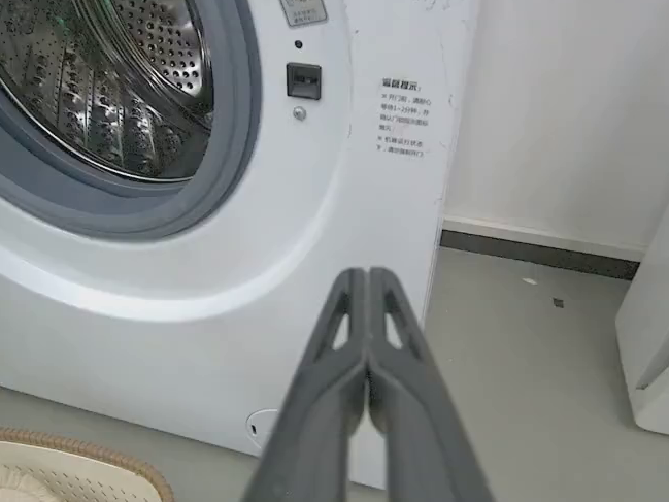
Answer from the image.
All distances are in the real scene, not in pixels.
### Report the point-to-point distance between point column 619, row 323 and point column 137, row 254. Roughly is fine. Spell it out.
sixty-nine centimetres

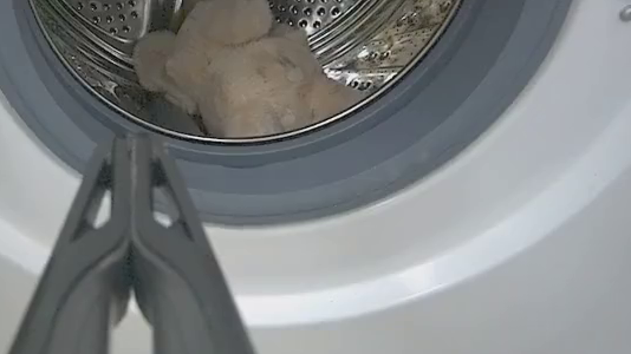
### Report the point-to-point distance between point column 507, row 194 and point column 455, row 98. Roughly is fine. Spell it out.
eight centimetres

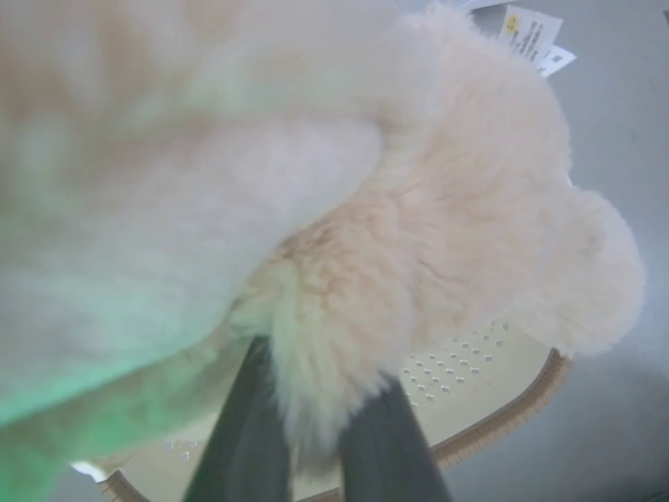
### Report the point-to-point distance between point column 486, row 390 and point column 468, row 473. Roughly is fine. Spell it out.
nineteen centimetres

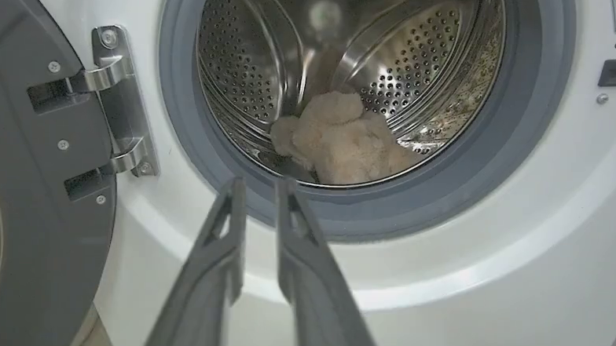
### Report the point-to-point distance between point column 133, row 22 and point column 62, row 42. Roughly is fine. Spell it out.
six centimetres

